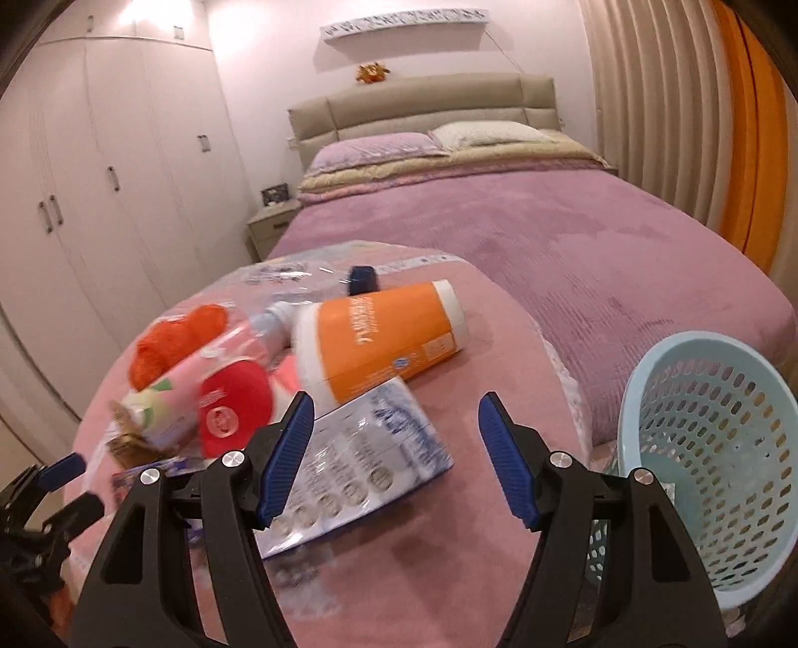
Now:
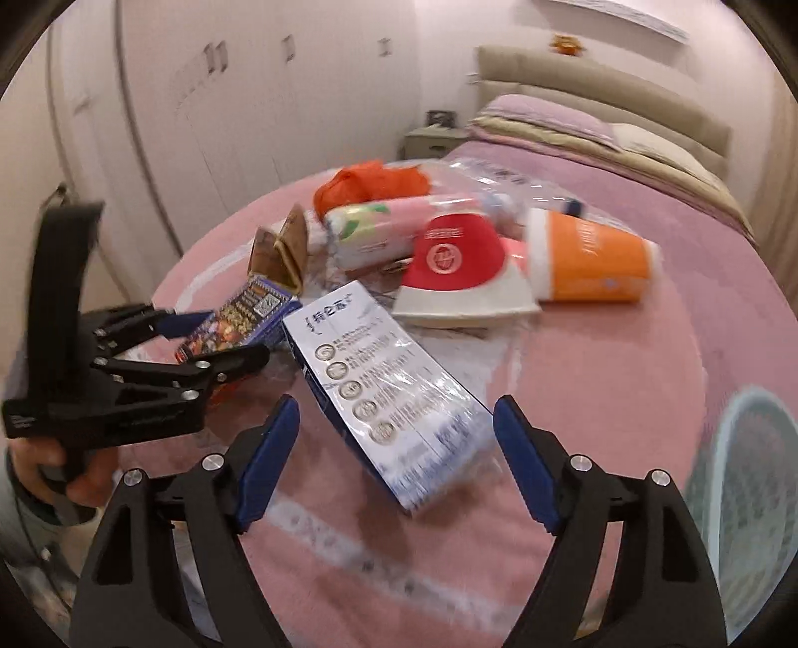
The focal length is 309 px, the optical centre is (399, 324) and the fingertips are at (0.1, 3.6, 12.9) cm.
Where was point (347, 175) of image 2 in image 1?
[142, 348]
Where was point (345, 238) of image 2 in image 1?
[148, 428]
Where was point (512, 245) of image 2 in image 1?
[284, 373]
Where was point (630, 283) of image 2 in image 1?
[426, 351]
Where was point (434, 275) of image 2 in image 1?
[221, 440]
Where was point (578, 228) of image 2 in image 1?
[351, 314]
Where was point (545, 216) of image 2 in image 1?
[315, 317]
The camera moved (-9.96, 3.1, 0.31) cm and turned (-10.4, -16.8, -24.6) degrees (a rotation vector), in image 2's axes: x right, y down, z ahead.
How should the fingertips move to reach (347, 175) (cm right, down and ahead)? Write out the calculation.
Match in image 1: (142, 348)
Lens distortion: too large to triangulate
Depth ≈ 25.7 cm
Right of the camera ≈ -4.8 cm
Down from the camera ≈ -13.7 cm
From the fingertips = (right, down, depth) − fingertips = (-4.8, -13.7, 25.7) − (0.1, 3.6, 12.9) = (-4.9, -17.3, 12.8) cm
Between the fingers? no
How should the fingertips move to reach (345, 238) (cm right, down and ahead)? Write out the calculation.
Match in image 1: (148, 428)
Lens distortion: too large to triangulate
Depth ≈ 21.0 cm
Right of the camera ≈ -3.8 cm
Down from the camera ≈ -6.1 cm
From the fingertips = (right, down, depth) − fingertips = (-3.8, -6.1, 21.0) − (0.1, 3.6, 12.9) = (-3.9, -9.7, 8.1) cm
Between the fingers? no
